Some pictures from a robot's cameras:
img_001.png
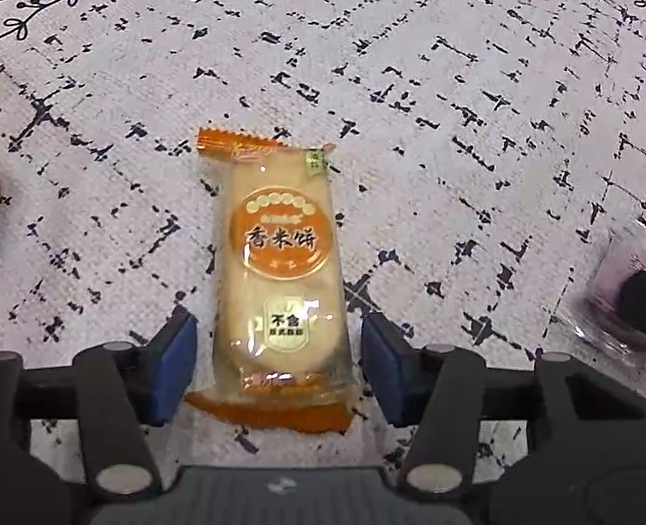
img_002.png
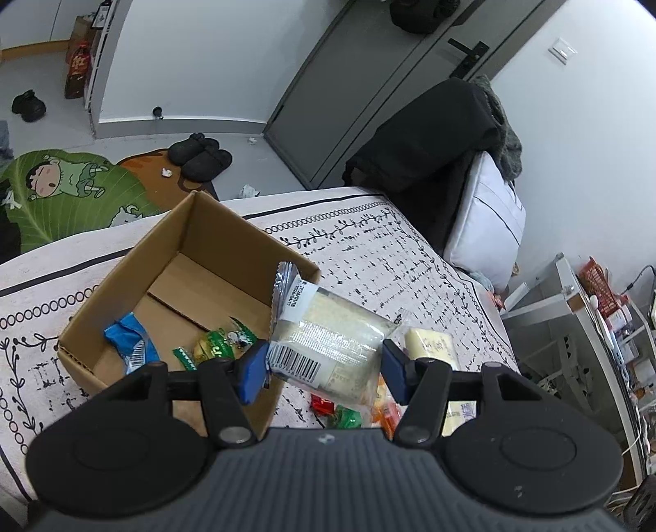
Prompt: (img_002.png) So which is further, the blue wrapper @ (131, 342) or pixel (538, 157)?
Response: Pixel (538, 157).

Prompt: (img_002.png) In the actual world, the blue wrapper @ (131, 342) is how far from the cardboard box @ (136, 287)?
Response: ~2.0 in.

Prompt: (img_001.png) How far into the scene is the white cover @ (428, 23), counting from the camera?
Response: ~9.7 in.

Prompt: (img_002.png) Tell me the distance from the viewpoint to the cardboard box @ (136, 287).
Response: ~9.4 in.

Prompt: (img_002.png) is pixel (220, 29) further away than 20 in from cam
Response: Yes.

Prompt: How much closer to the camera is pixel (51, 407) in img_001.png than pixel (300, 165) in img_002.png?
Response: 53.0 in.

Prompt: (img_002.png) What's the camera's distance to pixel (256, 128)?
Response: ~57.5 in.

